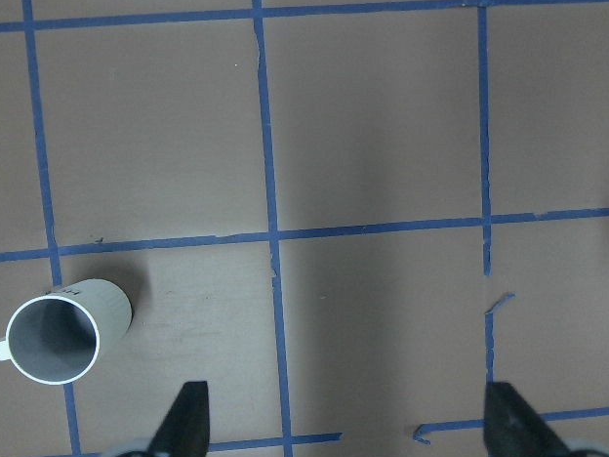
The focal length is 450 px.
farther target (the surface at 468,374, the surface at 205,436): the surface at 468,374
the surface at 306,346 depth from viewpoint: 51 centimeters
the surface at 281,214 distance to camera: 50 centimeters
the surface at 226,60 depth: 48 centimeters
